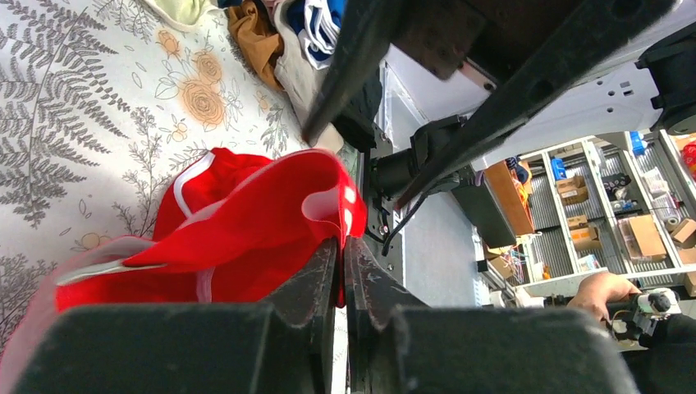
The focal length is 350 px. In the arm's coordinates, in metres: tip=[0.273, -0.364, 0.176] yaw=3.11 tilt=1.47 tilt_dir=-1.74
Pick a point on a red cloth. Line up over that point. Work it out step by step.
Red cloth: pixel (259, 207)
Spot straight below the gripper: (175, 294)
Error right in the picture ≈ -0.020 m (measured in the arm's xy plane; from this camera angle, the point appears right of the landing spot)
Error up in the picture ≈ 0.021 m
Picture right, in the arm's axes = (cos(yaw), sin(yaw)) = (cos(3.11), sin(3.11)) = (-1.000, 0.032)
Picture up, in the arm's axes = (-sin(yaw), cos(yaw)) = (-0.032, -1.000)
Move = error right × picture right + error up × picture up = -0.020 × (-1.000, 0.032) + 0.021 × (-0.032, -1.000) = (0.019, -0.022) m
Goal = tip + move = (0.273, -0.364) + (0.019, -0.022) = (0.292, -0.386) m
Distance to move = √(0.019² + (-0.022)²) = 0.029 m
Lined up before the move (within 0.02 m)? 0.029 ≥ 0.02, so no
